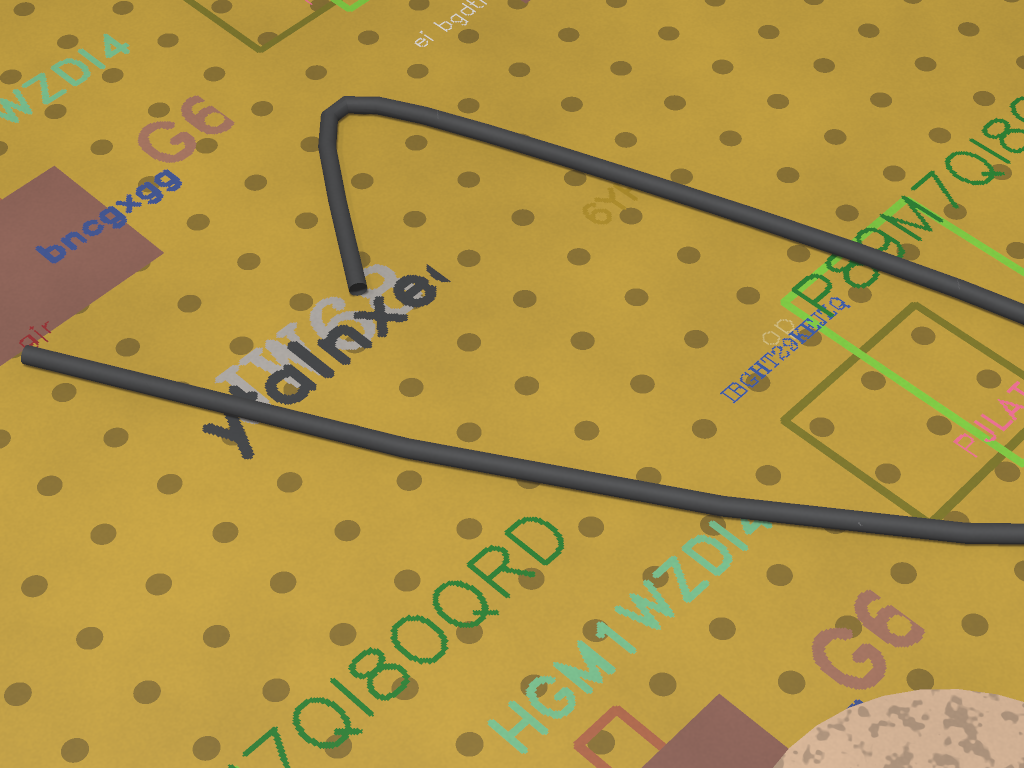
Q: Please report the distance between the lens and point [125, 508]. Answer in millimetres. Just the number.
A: 448
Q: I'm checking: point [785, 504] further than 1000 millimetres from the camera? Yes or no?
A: No
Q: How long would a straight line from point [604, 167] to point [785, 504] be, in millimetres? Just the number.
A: 105
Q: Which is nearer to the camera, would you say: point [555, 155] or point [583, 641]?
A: point [583, 641]
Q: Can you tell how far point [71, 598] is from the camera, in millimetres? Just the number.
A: 434
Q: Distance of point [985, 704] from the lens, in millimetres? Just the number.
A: 412
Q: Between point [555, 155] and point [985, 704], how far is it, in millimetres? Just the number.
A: 172
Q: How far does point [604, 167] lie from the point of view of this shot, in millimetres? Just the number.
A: 505
